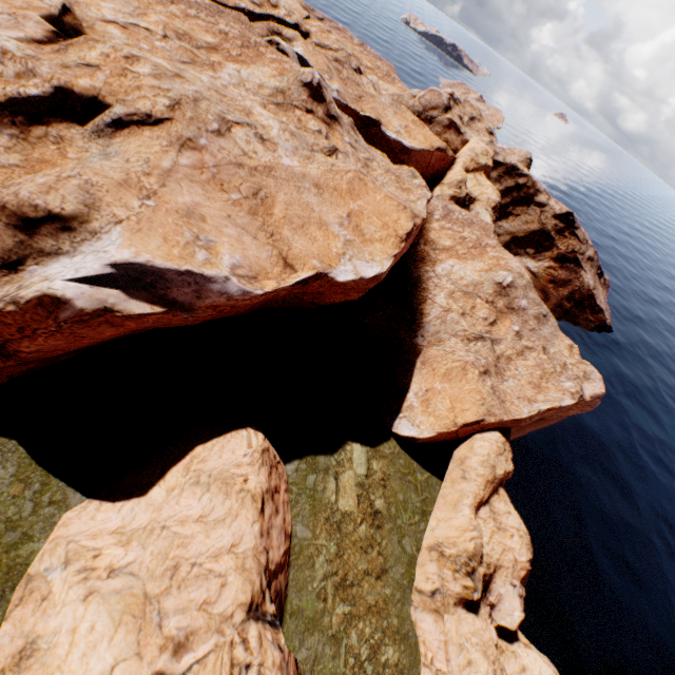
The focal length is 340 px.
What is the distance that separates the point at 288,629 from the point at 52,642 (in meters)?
8.94

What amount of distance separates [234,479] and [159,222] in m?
11.5

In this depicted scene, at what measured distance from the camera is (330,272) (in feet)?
61.3

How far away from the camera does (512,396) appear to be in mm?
28125

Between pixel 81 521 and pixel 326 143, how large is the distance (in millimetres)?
29582

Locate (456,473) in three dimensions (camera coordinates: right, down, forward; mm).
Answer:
(8416, 9612, 23938)

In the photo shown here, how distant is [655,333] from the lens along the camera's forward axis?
69.9 metres

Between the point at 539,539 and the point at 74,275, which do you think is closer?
the point at 74,275

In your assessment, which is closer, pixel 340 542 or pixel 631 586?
pixel 340 542

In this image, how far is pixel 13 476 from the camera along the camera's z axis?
12031mm

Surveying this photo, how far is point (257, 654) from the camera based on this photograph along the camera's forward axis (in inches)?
448

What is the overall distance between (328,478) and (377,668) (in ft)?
29.1

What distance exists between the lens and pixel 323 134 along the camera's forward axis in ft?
101

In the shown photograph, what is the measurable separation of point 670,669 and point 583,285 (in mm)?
48674

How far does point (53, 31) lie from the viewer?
2011 cm

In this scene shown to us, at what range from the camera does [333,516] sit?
1927 centimetres

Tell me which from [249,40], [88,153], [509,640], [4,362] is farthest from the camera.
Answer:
[249,40]

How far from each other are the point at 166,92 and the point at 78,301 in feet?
49.4

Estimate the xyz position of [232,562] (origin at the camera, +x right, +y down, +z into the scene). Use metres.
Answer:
(-3.95, 8.48, 12.70)

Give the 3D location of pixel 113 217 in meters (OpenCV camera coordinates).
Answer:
(-8.78, -4.69, 13.22)

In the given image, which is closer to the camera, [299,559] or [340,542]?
[299,559]

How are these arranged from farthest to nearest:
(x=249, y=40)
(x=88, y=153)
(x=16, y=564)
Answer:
1. (x=249, y=40)
2. (x=88, y=153)
3. (x=16, y=564)

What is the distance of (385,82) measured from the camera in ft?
214
